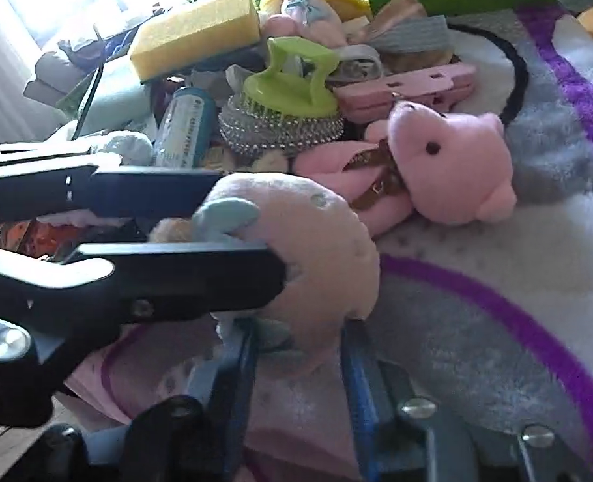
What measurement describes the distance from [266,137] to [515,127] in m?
0.145

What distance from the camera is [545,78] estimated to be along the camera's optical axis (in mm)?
213

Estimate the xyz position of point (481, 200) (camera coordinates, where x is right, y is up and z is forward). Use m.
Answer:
(0.078, 0.017, 0.155)

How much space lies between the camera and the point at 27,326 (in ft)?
0.214

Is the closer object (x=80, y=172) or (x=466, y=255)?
(x=80, y=172)

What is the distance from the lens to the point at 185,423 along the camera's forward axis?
2.97 inches

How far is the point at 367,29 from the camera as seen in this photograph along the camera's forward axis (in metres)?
0.277

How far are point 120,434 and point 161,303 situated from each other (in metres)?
0.033

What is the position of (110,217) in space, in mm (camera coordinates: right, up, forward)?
(-69, 8, 137)

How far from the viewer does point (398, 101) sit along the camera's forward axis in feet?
0.731

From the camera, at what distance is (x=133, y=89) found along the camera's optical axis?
0.914ft

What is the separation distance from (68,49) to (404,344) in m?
2.134

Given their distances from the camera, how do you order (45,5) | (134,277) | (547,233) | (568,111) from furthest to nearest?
1. (45,5)
2. (568,111)
3. (547,233)
4. (134,277)

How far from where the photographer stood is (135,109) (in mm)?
276

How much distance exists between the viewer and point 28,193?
0.120 m

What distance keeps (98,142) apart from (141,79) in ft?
0.257

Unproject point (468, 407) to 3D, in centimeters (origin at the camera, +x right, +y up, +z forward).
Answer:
(5.9, -5.8, 12.1)

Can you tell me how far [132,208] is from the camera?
5.46 inches

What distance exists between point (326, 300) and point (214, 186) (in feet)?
0.198

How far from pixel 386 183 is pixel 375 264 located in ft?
0.206

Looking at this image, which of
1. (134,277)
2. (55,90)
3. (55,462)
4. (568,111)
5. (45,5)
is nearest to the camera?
(55,462)

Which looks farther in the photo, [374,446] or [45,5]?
[45,5]

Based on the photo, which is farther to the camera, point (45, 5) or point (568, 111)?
point (45, 5)
